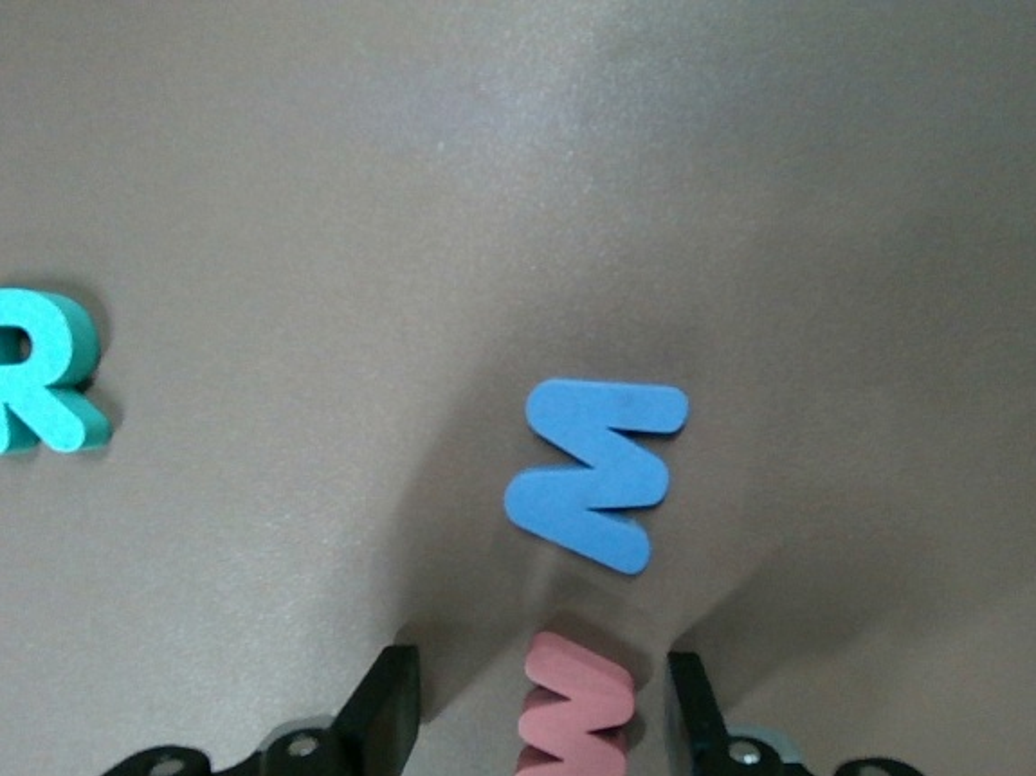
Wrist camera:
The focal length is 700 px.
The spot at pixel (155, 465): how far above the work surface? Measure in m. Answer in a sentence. The spot at pixel (155, 465) is 0.000 m above the work surface.
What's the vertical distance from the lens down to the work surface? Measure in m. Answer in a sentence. The lens's height over the work surface is 0.144 m.
